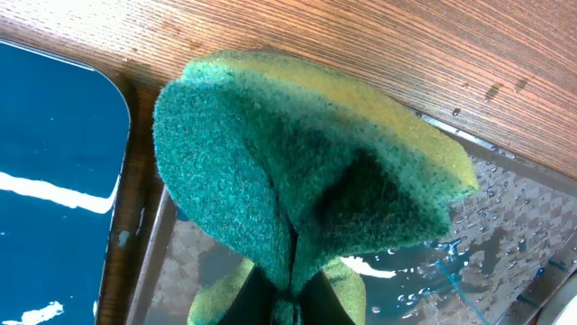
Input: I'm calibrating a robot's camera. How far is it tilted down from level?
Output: 66 degrees.
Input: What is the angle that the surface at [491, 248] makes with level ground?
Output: 1 degree.
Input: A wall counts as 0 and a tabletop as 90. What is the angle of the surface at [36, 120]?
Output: 88 degrees.
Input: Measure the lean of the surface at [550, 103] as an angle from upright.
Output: 90 degrees.
